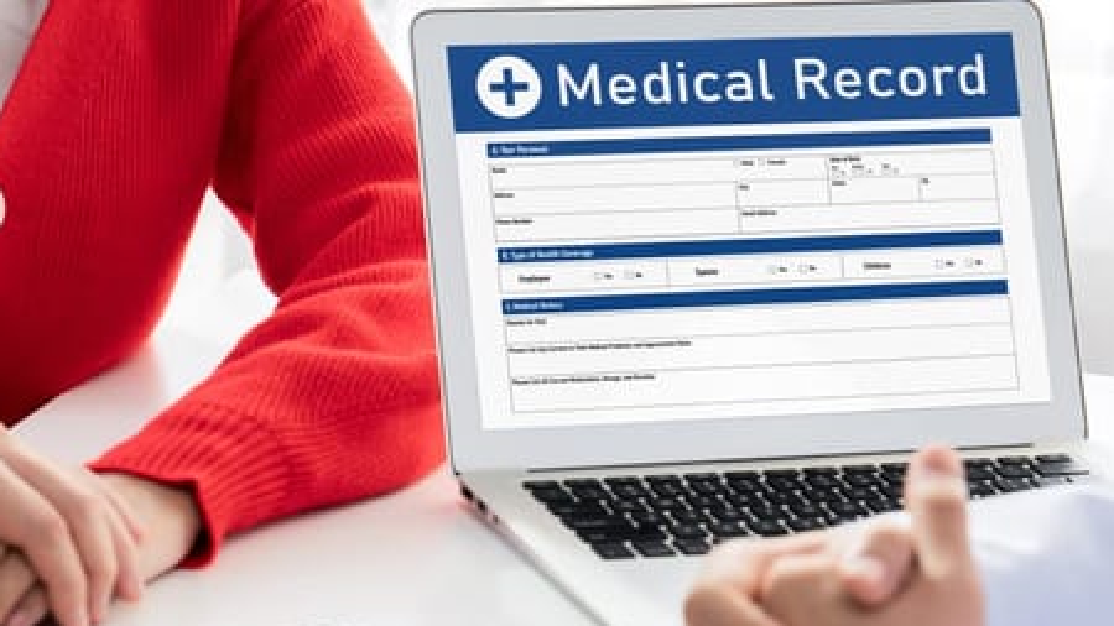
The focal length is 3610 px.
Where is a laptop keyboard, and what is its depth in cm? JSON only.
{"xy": [758, 503], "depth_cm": 175.1}
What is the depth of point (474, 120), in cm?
181.1
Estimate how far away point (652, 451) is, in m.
1.789
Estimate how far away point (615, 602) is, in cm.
163.6
